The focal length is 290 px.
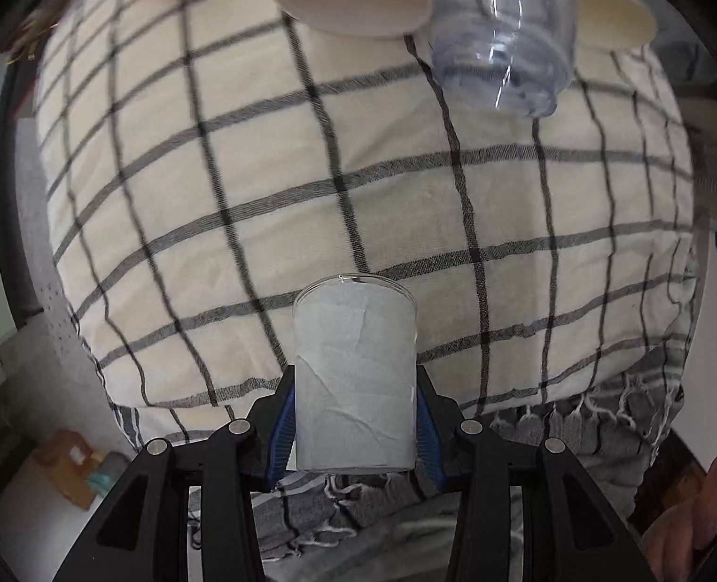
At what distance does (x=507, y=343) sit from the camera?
160 mm

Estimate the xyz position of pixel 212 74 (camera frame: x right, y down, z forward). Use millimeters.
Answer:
(-77, -117, 106)

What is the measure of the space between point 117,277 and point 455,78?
0.744ft

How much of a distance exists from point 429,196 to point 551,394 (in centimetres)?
17.5

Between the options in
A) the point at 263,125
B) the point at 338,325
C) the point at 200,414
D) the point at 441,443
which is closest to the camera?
the point at 441,443

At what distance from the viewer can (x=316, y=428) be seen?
0.084 metres

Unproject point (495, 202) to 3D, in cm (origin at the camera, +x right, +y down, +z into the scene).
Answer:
(7.1, -4.7, 13.2)

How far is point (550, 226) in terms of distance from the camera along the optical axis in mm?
136

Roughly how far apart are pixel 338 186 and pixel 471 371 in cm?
13.3

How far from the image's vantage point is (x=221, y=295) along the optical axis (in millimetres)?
148

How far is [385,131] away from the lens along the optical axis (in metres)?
0.122

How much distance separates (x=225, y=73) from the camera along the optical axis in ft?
0.352

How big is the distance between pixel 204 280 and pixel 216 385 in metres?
0.072

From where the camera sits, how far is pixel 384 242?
140mm

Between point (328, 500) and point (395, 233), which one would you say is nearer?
point (395, 233)

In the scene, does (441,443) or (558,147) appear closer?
(441,443)

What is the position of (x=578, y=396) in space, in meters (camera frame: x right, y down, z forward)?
(0.202, 0.094, 0.194)

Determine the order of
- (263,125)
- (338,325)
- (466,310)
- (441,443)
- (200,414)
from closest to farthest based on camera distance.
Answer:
(441,443) → (338,325) → (263,125) → (466,310) → (200,414)

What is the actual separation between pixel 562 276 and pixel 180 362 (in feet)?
0.826

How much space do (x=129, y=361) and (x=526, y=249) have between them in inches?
10.97

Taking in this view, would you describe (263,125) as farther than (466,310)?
No

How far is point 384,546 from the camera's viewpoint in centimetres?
18.8

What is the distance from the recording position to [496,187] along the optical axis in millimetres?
130
